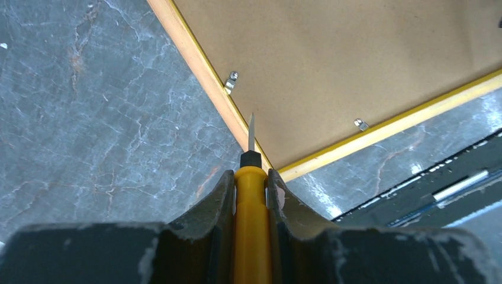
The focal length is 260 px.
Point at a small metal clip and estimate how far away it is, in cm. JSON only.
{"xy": [232, 78], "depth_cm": 23.6}
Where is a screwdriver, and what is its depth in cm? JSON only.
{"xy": [251, 257], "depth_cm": 9.1}
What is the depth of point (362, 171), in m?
0.31
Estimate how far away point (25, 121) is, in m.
0.25
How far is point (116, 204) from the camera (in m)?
0.31
